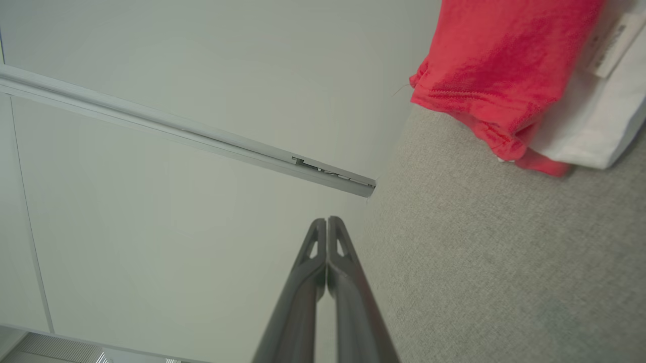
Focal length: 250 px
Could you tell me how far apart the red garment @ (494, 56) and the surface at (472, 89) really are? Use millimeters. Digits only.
24
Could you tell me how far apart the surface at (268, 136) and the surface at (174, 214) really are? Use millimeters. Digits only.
395
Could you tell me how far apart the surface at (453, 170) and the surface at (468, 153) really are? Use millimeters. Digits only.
19
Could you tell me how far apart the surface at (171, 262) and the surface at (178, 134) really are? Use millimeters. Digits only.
449
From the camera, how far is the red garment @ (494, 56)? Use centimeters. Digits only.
14.4
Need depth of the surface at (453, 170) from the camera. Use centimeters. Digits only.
22.5
